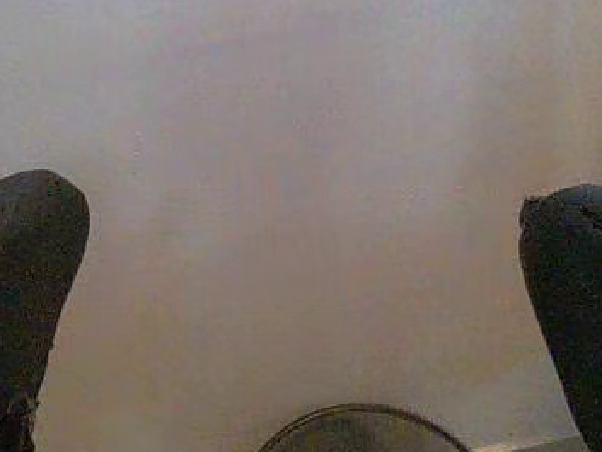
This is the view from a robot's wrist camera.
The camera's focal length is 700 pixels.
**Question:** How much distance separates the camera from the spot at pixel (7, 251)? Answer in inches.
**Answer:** Maybe 3.0 in.

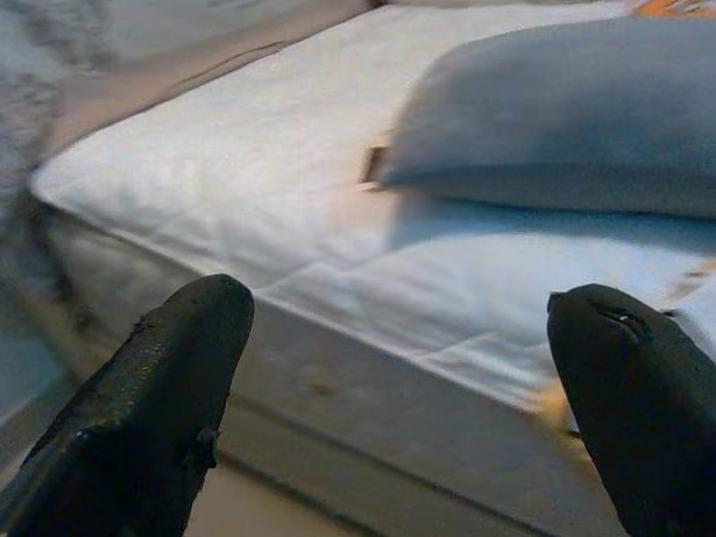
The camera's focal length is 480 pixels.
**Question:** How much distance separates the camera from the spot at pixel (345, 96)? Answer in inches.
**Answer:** Maybe 31.4 in.

